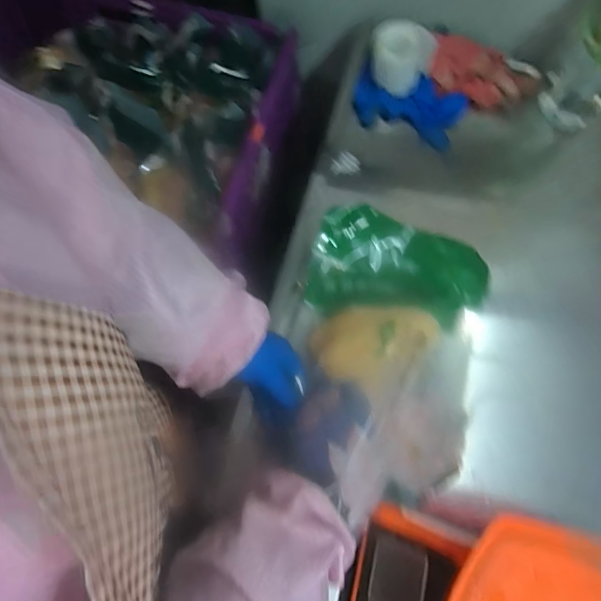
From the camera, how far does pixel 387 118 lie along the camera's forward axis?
0.639 metres

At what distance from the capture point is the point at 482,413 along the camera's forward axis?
1114 millimetres

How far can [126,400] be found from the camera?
245 millimetres

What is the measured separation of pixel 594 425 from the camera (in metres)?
0.930

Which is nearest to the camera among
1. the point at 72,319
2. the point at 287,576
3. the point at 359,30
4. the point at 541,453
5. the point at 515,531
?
the point at 72,319

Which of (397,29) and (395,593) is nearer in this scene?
(395,593)

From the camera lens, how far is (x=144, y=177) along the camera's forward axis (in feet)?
2.236

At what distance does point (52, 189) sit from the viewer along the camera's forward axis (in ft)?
0.878

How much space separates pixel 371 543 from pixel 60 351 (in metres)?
0.381

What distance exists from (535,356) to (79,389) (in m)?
1.094

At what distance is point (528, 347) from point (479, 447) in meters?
0.287

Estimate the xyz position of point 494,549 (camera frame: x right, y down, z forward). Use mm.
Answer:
(169, 217, 368)

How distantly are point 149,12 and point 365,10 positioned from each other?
1.408 feet

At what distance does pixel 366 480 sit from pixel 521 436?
81.0cm

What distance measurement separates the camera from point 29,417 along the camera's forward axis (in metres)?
0.177

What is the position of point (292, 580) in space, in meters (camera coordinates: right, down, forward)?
(-0.006, 0.208, 0.314)

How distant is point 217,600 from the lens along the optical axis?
0.306m

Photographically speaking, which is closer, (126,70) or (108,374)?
(108,374)

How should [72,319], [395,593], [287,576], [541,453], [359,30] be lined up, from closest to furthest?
1. [72,319]
2. [287,576]
3. [395,593]
4. [359,30]
5. [541,453]

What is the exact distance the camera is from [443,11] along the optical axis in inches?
34.56

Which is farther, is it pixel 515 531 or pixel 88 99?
pixel 88 99

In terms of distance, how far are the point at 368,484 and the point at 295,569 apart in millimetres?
114

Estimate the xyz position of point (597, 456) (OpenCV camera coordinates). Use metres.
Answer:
(0.636, 0.335, 0.907)
